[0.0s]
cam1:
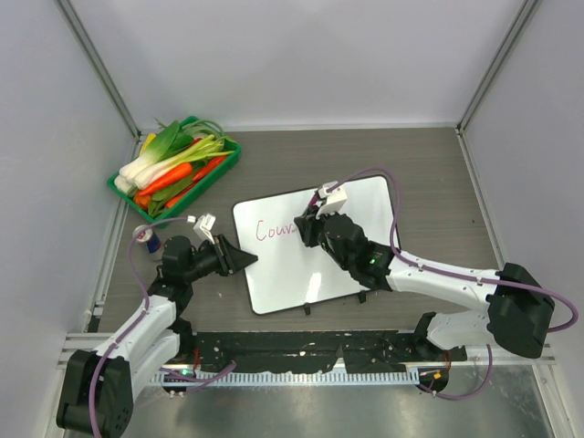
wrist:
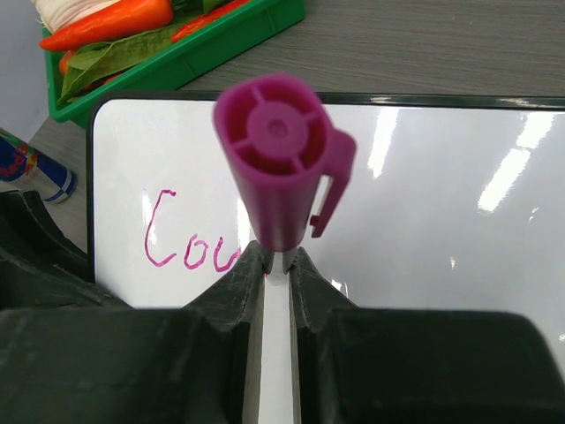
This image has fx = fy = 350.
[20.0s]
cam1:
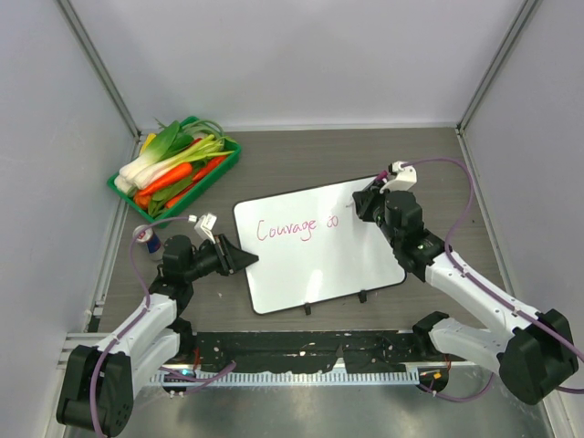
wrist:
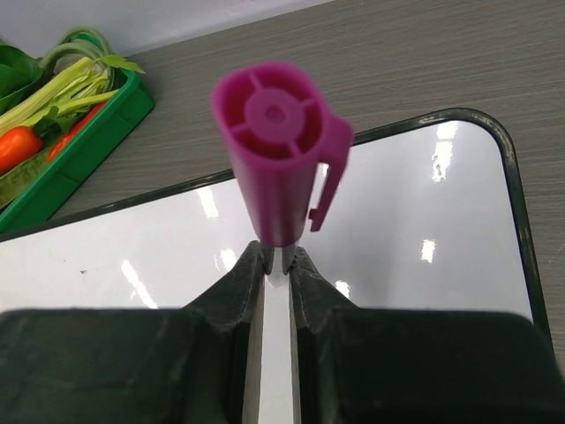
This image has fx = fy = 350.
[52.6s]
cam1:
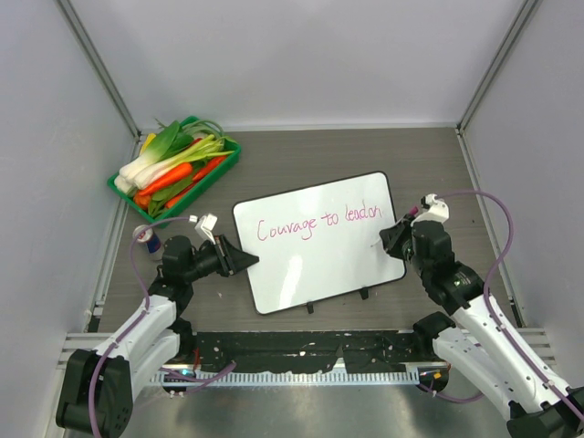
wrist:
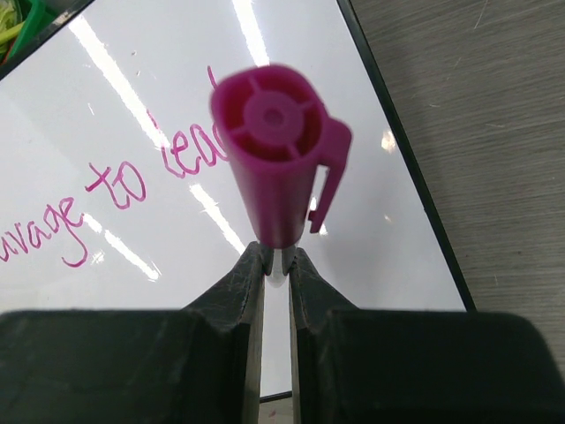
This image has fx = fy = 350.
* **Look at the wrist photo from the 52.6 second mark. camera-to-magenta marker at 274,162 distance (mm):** 57
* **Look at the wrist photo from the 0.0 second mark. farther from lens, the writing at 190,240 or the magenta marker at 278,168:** writing
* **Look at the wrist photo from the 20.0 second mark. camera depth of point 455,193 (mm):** 157
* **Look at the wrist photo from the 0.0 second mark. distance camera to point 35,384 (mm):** 30
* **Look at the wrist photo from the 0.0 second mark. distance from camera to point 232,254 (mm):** 203
